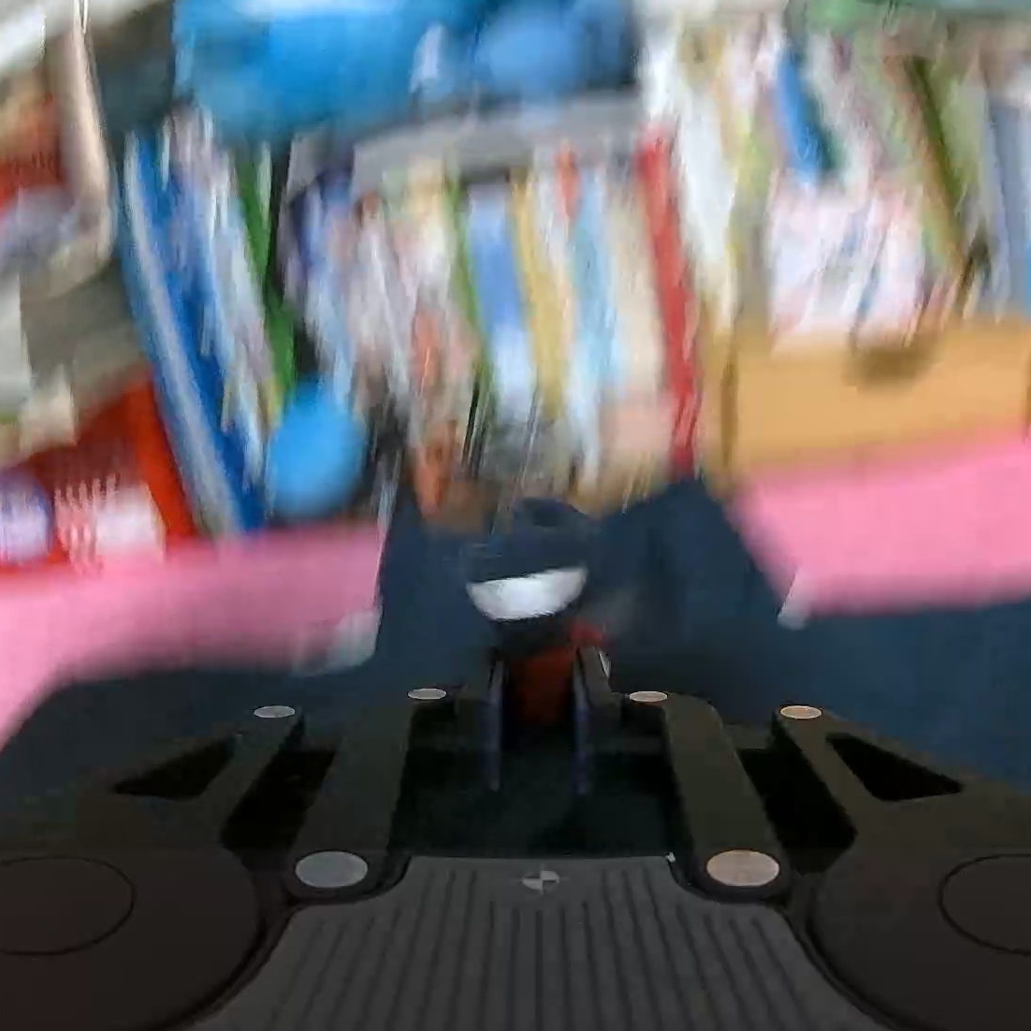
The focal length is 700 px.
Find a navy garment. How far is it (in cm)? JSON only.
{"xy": [1011, 691], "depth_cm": 18.6}
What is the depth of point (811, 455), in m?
0.424
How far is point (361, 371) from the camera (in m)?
0.435
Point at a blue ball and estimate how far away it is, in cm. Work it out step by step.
Location: (315, 455)
Edges: (286, 518), (343, 404)
Size in pixels = √((343 - 286)² + (518 - 404)²) = 127 px
True size ≈ 7.8 cm
Depth = focal length × true size / size in pixels = 700 × 7.8 / 127 = 43.0 cm
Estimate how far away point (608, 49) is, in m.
0.379
